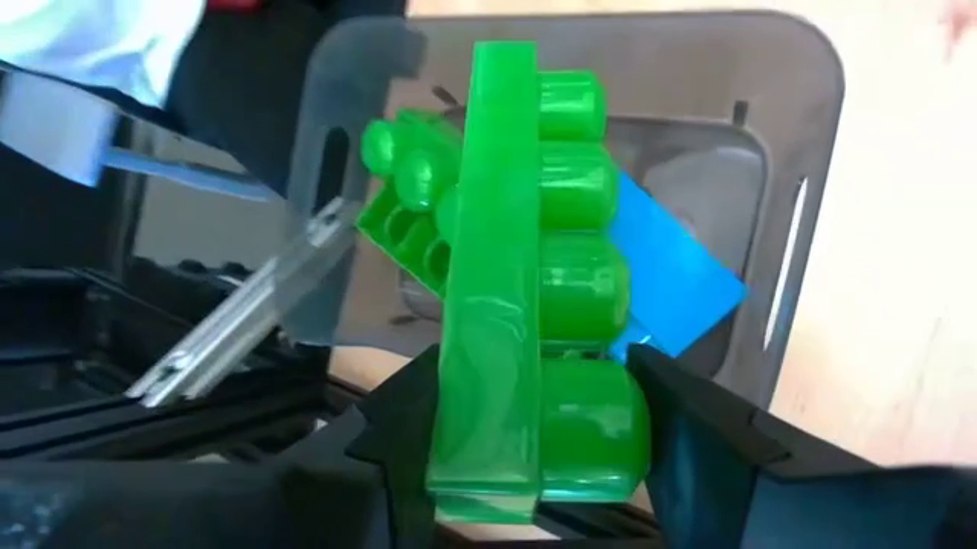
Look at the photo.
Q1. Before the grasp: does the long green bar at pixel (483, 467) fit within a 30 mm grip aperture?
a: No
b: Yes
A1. b

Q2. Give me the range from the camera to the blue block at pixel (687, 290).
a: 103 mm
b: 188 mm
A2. b

